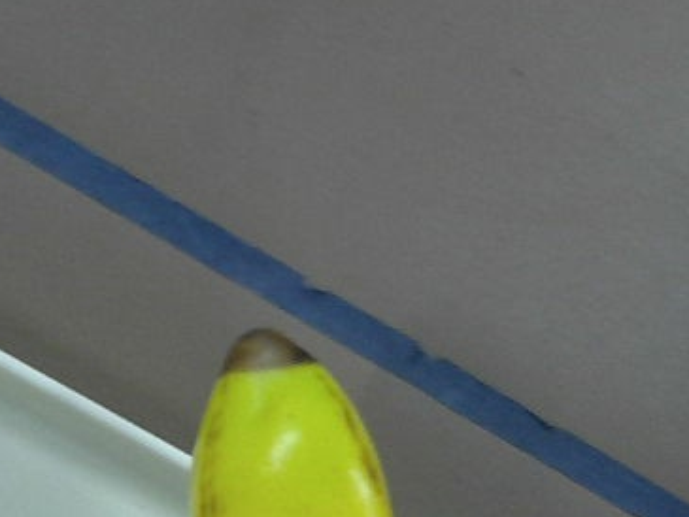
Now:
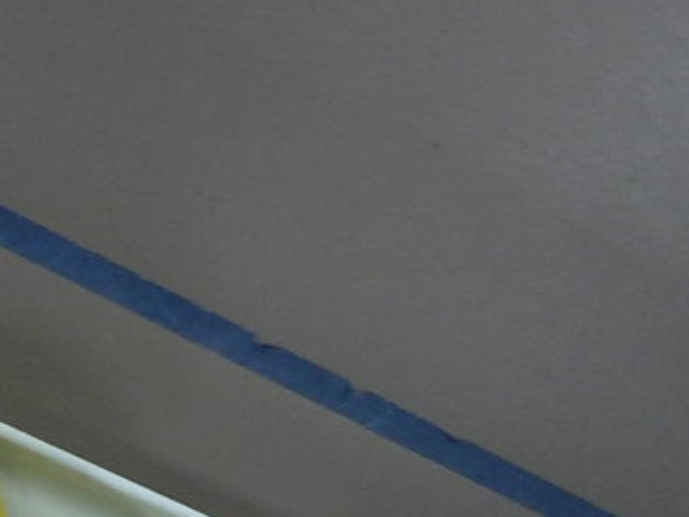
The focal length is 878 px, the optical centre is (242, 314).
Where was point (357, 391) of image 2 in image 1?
[428, 357]
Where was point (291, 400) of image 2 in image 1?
[345, 358]
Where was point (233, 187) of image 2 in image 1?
[289, 102]
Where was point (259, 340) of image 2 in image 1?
[310, 283]
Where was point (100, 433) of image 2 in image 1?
[112, 376]
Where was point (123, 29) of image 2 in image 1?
out of view
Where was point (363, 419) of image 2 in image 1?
[430, 388]
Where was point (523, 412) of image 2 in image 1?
[626, 396]
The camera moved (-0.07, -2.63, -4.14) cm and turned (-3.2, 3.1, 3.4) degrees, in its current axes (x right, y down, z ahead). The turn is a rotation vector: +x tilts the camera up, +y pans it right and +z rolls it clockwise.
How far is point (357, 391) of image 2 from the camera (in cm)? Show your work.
In image 1: (428, 357)
Lens distortion: small
With the camera's turn undone = (428, 357) rotated by (3.2, -3.1, -3.4) degrees = (380, 298)
Parallax in y = 298 - 391 = -93 px
Pixels from centre = 298 - 314 = -16 px
Depth = (focal length * move down - pixels from centre * move ahead) / parallax = (878 * (-2.63) - (-16) * (-4.14)) / (-93) = (-2309.14 - 66.24) / (-93) = -2375.38 / (-93) = 25.5 cm
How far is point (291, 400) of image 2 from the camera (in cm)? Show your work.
In image 1: (345, 358)
Lens distortion: small
With the camera's turn undone = (345, 358) rotated by (3.2, -3.1, -3.4) degrees = (298, 304)
Parallax in y = 304 - 400 = -96 px
Pixels from centre = 304 - 314 = -10 px
Depth = (focal length * move down - pixels from centre * move ahead) / parallax = (878 * (-2.63) - (-10) * (-4.14)) / (-96) = (-2309.14 - 41.4) / (-96) = -2350.54 / (-96) = 24.5 cm
